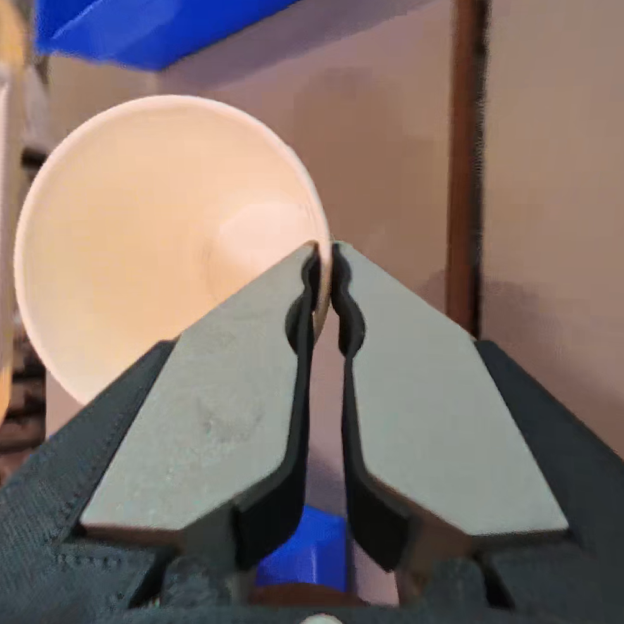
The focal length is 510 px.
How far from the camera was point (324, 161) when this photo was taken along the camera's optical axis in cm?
34.4

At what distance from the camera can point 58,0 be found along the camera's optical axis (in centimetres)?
42.4

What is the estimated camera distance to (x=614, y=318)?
22.7 centimetres

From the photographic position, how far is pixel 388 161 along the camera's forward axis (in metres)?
0.31

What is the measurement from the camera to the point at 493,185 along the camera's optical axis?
0.26 m

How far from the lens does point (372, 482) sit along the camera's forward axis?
0.07 m

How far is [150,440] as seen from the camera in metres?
0.08

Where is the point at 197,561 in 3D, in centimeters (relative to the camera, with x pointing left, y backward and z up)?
(1.3, -6.3, -3.0)

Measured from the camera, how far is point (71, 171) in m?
0.14

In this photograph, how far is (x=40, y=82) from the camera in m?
2.34
